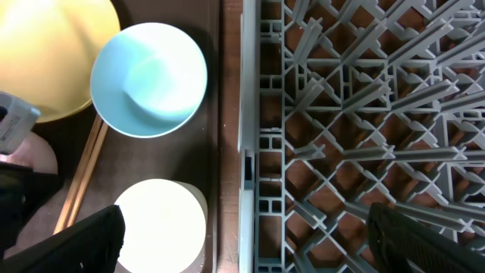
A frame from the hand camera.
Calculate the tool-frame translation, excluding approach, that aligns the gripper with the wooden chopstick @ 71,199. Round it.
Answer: left by 19 cm, then down by 11 cm
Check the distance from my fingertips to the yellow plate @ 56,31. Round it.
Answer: about 35 cm
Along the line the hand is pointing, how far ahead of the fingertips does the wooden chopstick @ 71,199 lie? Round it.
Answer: about 15 cm
